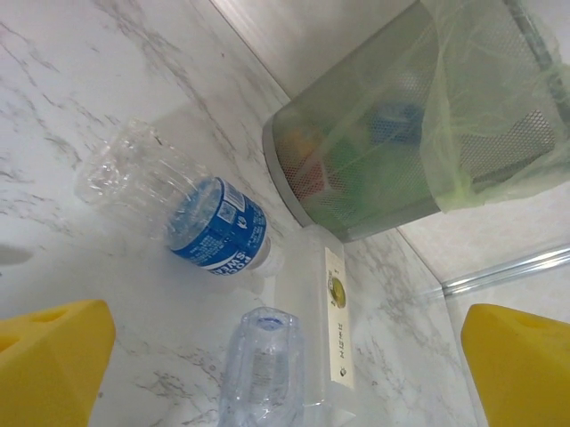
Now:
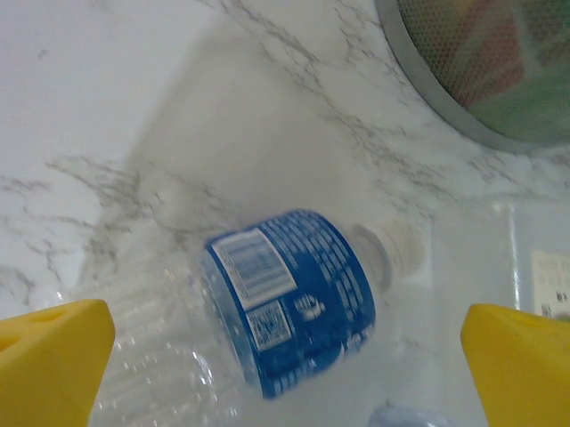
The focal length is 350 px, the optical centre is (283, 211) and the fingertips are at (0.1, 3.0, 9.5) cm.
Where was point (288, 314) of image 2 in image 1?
[235, 216]
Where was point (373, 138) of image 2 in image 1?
[256, 197]
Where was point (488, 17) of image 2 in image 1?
[311, 159]
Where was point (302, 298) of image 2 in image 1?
[242, 217]
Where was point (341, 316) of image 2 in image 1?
[247, 238]
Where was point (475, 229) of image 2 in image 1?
[300, 242]
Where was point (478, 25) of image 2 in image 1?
[307, 162]
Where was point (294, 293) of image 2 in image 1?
[241, 213]
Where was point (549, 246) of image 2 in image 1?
[332, 249]
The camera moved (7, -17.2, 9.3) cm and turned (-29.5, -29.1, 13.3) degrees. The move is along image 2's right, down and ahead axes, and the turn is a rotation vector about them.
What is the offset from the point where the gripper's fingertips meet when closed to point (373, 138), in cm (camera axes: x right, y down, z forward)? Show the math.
Match in image 1: (256, 197)
Lens distortion: small
With the camera's turn undone = (256, 197) rotated by (29.5, 29.1, -13.3) degrees = (430, -38)
Shift in y = -38 - 138 = -176 px
Pixels from centre = -38 - 211 = -249 px
Depth = (focal length * move down - pixels from centre * move ahead) / shift = (350 * (-17.2) - (-249) * 9.3) / (-176) = (-6020 - (-2315.7)) / (-176) = -3704.3 / (-176) = 21.0 cm
Right of the camera = (x - centre x) * depth / focal length = (373 - 283) * 21.0 / 350 = 5.4 cm
Down from the camera = (y - centre y) * depth / focal length = (138 - 211) * 21.0 / 350 = -4.4 cm
Offset = (right, down, depth) - fingertips = (5.4, -4.4, 21.0) - (0.1, 3.0, 9.5) = (5.3, -7.4, 11.5) cm
Would the fingertips close on that exact spot? no
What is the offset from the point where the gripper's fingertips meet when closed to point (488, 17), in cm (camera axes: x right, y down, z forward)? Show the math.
Match in image 1: (311, 159)
Lens distortion: small
With the camera's turn undone = (311, 159) rotated by (29.5, 29.1, -13.3) degrees = (511, -143)
Shift in y = -143 - 17 = -160 px
Pixels from centre = -143 - 211 = -354 px
Depth = (focal length * move down - pixels from centre * move ahead) / shift = (350 * (-17.2) - (-354) * 9.3) / (-160) = (-6020 - (-3292.2)) / (-160) = -2727.8 / (-160) = 17.0 cm
Right of the camera ~ 10.0 cm
Down from the camera ~ -9.6 cm
Offset = (right, down, depth) - fingertips = (10.0, -9.6, 17.0) - (0.1, 3.0, 9.5) = (9.9, -12.6, 7.5) cm
Would the fingertips close on that exact spot? no
